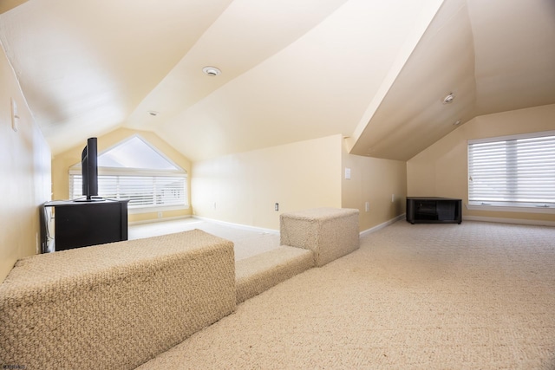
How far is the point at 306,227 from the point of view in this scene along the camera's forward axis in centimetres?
190

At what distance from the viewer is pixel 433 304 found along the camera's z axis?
1.28m

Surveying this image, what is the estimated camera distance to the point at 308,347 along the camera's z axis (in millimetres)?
961

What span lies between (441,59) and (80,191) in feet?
17.7

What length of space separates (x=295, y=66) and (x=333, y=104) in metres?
0.59

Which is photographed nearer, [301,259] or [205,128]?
[301,259]

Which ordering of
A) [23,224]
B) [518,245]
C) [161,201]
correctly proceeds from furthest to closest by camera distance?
1. [161,201]
2. [518,245]
3. [23,224]

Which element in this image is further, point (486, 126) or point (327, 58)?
point (486, 126)

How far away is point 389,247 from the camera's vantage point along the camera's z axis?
2455 mm

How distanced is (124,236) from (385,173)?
3.70 m

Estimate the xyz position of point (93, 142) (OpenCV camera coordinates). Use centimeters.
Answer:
(-186, -43, 228)

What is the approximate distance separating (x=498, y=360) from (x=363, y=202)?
2349mm

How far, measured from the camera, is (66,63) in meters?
1.27

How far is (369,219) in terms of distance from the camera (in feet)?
10.7

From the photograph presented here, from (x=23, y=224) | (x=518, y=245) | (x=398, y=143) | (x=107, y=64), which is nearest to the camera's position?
(x=23, y=224)

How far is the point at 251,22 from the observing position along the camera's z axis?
1.50 meters

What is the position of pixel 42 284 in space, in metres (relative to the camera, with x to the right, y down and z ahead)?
(-0.71, 0.30, 0.68)

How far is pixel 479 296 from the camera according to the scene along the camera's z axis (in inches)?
53.8

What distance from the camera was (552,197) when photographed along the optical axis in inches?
134

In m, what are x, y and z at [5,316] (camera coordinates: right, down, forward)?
(-0.74, 0.36, 0.61)

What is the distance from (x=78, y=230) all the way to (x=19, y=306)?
150cm

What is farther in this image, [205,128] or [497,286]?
[205,128]

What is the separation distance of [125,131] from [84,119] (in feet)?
6.62
